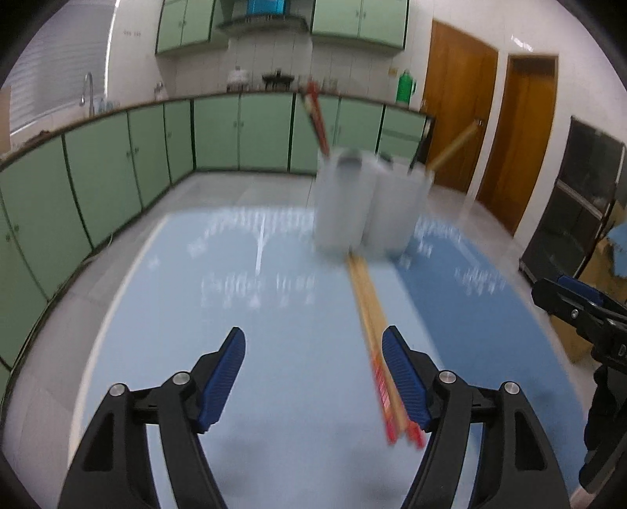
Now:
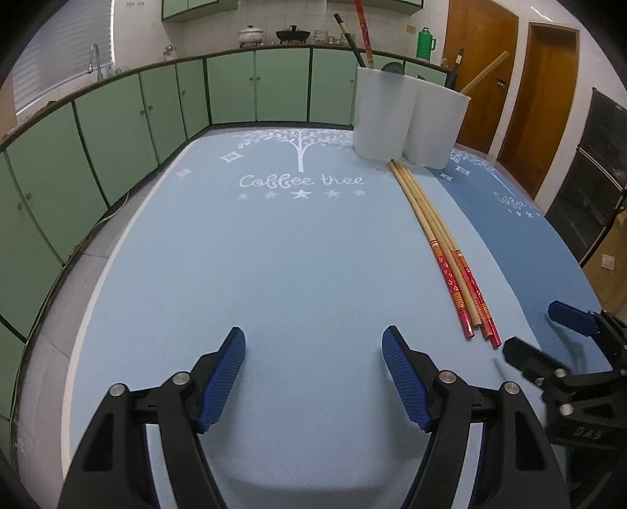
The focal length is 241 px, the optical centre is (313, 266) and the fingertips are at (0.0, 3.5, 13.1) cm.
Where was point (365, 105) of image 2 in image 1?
[323, 196]
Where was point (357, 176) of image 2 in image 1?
[310, 275]
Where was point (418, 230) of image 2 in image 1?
[362, 339]
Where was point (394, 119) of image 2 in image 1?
[351, 211]
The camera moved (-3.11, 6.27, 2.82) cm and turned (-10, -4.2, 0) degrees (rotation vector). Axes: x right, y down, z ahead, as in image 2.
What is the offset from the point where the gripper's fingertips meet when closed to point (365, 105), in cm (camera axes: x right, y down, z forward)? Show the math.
Same point in image 1: (323, 196)
Lens distortion: too large to triangulate
Estimated depth ~ 24.0 cm
Right of the camera ~ 6.3 cm
Down from the camera ~ -19.5 cm
Offset = (right, down, depth) - fingertips = (6.3, -19.5, 24.0) - (0.0, 3.5, 13.1) = (6.3, -23.0, 10.9) cm
Is that point where the fingertips would close? no
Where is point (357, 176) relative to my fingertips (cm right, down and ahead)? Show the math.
Same point in image 1: (310, 275)
Lens distortion: too large to triangulate
Estimated depth ~ 25.3 cm
Right of the camera ~ 4.9 cm
Down from the camera ~ -10.0 cm
Offset = (right, down, depth) - fingertips = (4.9, -10.0, 25.3) - (0.0, 3.5, 13.1) = (4.9, -13.5, 12.2) cm
Is that point where the fingertips would close? no
